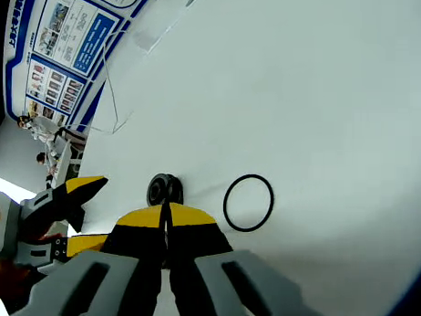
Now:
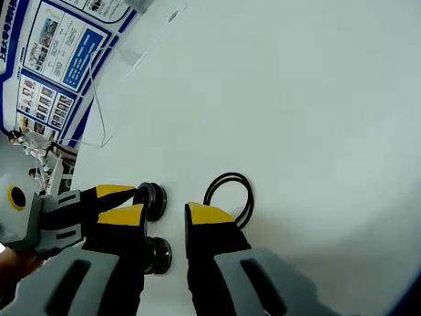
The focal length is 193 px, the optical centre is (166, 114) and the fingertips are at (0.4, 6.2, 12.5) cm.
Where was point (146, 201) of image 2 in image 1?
[162, 194]
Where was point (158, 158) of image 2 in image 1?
[173, 148]
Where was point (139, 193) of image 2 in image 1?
[155, 185]
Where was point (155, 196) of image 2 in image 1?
[171, 188]
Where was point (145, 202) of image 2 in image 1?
[162, 196]
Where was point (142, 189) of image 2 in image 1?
[158, 181]
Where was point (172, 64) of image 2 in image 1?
[190, 50]
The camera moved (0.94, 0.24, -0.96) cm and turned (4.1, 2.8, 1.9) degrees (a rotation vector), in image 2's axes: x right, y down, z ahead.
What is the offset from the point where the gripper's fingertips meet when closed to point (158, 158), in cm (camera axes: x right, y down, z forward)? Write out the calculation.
In image 1: (173, 148)
Lens distortion: small
Corrected for the turn = (173, 148) rotated by (-4.1, -2.8, -1.9) degrees = (165, 162)
Shift in x = 165 - 158 = 7 px, too small to triangulate
Estimated depth ≈ 24.2 cm
Right of the camera = (x - centre x) · depth / focal length = (158 - 166) · 24.2 / 193 = -1.0 cm
Down from the camera = (y - centre y) · depth / focal length = (158 - 114) · 24.2 / 193 = 5.5 cm
Offset = (right, down, depth) - fingertips = (-1.0, 5.5, 24.2) - (0.4, 6.2, 12.5) = (-1.4, -0.7, 11.7) cm
Would closing now pinch that exact spot? no
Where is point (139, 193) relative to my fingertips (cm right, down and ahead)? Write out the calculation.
In image 1: (155, 185)
Lens distortion: small
Corrected for the turn = (155, 185) rotated by (-4.1, -2.8, -1.9) degrees = (148, 202)
Shift in x = 148 - 139 = 9 px, too small to triangulate
Estimated depth ≈ 20.0 cm
Right of the camera ≈ -2.9 cm
Down from the camera ≈ 8.7 cm
Offset = (right, down, depth) - fingertips = (-2.9, 8.7, 20.0) - (0.4, 6.2, 12.5) = (-3.3, 2.5, 7.5) cm
Would closing now pinch that exact spot? no
